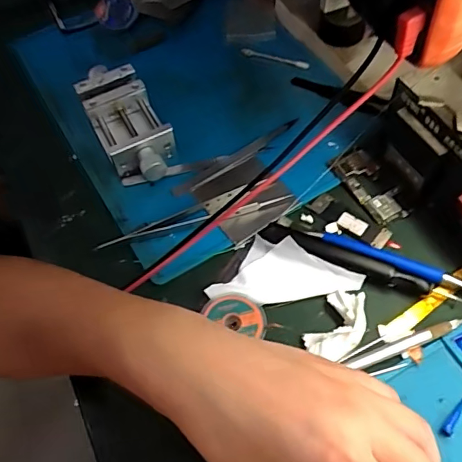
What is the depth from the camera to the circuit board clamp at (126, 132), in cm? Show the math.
Opposite edges: (97, 65), (159, 180)
True size across the line of sight ≈ 11.6 cm
Apparent size = √((159 - 97)² + (180 - 65)²) = 131 px
Focal length ≈ 470 px
Depth = focal length · true size / apparent size = 470 · 11.6 / 131 = 41.6 cm
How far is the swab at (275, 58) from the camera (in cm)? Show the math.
Opposite edges: (240, 51), (309, 67)
True size across the line of sight ≈ 7.2 cm
Apparent size = √((309 - 240)² + (67 - 51)²) = 71 px
Depth = focal length · true size / apparent size = 470 · 7.2 / 71 = 47.7 cm
